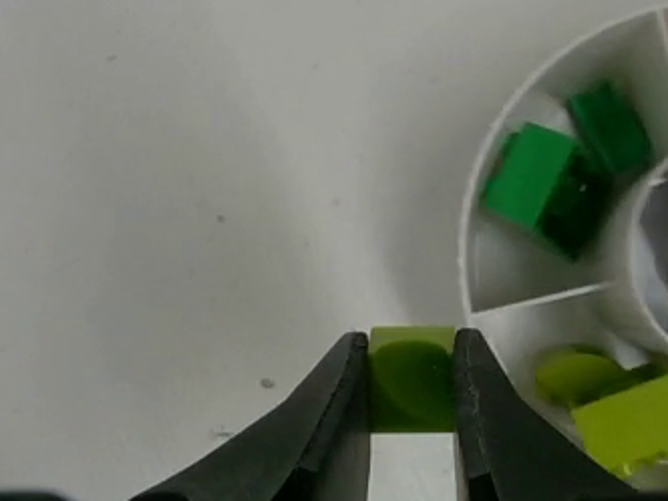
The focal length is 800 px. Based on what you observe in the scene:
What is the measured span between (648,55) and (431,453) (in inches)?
6.83

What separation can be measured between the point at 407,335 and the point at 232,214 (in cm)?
20.1

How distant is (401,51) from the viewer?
12.86 inches

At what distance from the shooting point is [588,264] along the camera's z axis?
254 millimetres

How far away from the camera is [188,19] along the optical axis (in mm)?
347

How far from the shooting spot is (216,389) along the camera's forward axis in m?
0.34

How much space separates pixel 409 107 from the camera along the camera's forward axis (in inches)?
12.78

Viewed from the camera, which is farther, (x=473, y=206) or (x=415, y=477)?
(x=415, y=477)

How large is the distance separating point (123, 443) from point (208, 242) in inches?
3.53

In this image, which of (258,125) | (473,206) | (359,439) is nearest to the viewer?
(359,439)

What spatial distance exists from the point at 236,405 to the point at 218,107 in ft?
0.41

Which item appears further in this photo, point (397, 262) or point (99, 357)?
point (99, 357)

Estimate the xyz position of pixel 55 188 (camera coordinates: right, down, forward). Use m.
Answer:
(-0.117, -0.027, 0.354)

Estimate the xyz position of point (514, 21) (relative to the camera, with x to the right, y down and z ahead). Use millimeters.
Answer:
(73, -94, 318)

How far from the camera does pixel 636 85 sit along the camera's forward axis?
0.25 meters

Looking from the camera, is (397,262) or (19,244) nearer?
(397,262)

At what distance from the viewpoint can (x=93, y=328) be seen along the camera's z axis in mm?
347

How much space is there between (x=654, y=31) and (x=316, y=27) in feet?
0.51

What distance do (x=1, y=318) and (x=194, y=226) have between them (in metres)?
0.09

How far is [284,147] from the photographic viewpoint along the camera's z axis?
0.34 meters

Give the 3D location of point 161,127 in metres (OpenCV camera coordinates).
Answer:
(-0.071, -0.052, 0.346)

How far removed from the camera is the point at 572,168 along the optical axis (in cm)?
25.1

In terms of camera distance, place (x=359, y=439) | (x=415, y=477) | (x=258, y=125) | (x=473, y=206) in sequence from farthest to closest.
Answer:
(x=258, y=125) > (x=415, y=477) > (x=473, y=206) > (x=359, y=439)
